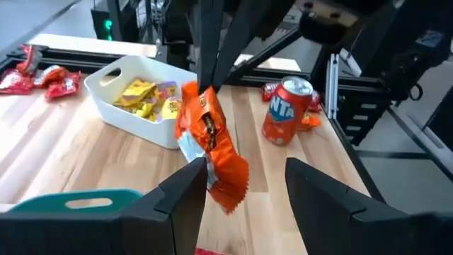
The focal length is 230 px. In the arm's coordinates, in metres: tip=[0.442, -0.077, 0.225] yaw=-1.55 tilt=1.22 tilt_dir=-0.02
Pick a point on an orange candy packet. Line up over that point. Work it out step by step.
Orange candy packet: at (209, 138)
Spot straight below the gripper: (248, 171)
Offset right in the image ~ -0.021 m
Offset up in the image ~ 0.008 m
Image right, in the arm's axes = (cos(yaw), sin(yaw)) = (cos(-1.55), sin(-1.55)) = (0.021, -1.000)
Image up, in the arm's axes = (-sin(yaw), cos(yaw)) = (1.000, 0.021)
Move = offset right * image right + offset up * image up = -0.021 * (0.021, -1.000) + 0.008 * (1.000, 0.021) = (0.008, 0.021) m
Target = tip + move = (0.442, -0.077) + (0.008, 0.021) = (0.450, -0.056) m
Distance to move = sqrt(0.008**2 + 0.021**2) = 0.022 m
Already lined up (within 0.02 m)? 0.022 >= 0.02, so no
